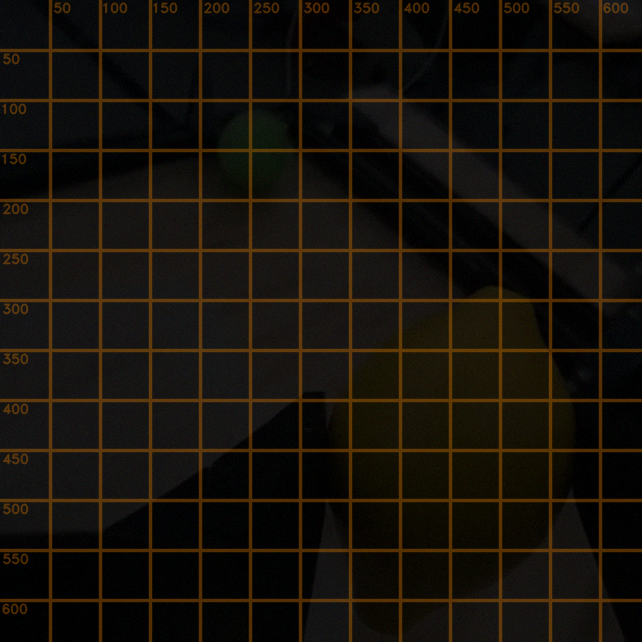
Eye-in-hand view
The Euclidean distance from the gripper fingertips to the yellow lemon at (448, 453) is 26 millimetres.
